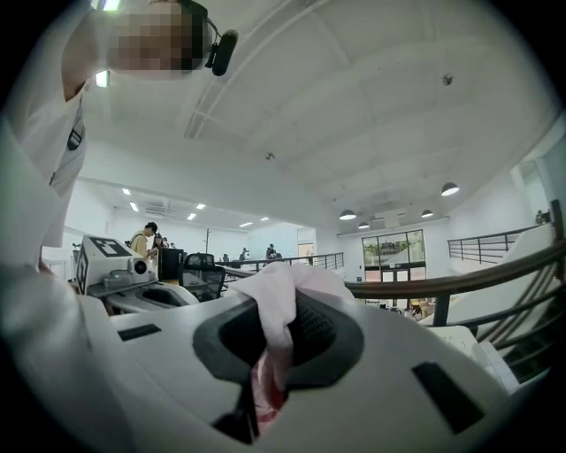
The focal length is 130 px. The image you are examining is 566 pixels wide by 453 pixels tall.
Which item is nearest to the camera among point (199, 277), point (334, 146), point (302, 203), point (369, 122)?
point (199, 277)

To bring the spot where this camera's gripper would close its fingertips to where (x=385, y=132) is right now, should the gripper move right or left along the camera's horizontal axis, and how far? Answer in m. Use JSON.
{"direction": "right", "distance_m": 2.295}

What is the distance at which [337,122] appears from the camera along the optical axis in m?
2.21

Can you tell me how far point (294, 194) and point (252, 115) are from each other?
2722 mm

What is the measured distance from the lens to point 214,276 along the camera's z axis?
1.16m

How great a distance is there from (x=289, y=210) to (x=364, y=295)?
12.289ft

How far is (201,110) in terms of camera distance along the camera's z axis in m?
1.55

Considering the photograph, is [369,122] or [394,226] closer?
[369,122]

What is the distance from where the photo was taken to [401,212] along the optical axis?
4640 mm

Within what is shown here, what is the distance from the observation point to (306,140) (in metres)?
2.75

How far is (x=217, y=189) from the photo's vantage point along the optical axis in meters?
2.61

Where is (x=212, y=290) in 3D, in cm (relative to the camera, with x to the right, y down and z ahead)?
(-68.3, 65.1, 109.7)

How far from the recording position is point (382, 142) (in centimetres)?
252.8

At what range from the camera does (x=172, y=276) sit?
5.158 ft

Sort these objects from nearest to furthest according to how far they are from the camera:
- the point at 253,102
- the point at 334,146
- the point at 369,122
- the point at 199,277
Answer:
the point at 199,277 → the point at 253,102 → the point at 369,122 → the point at 334,146

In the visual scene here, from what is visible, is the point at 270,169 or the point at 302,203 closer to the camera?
the point at 270,169

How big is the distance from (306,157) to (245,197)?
1925mm

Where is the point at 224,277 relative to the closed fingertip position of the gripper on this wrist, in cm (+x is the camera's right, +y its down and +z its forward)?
(-58.1, 48.4, 107.5)

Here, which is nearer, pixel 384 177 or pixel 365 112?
pixel 365 112

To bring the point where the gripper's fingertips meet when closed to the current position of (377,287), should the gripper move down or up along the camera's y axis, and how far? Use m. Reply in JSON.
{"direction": "down", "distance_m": 0.253}

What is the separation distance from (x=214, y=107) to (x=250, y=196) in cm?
205.9

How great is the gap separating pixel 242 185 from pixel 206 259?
2.26 m

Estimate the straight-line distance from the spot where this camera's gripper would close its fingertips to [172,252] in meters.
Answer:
2.28

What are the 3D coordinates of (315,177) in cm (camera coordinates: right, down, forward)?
(104.5, -152.0, 425.7)

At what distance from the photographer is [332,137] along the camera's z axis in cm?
263.1

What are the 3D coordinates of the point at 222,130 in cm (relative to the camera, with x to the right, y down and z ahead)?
(-126.9, -189.7, 226.2)

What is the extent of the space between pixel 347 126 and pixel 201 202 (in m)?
3.38
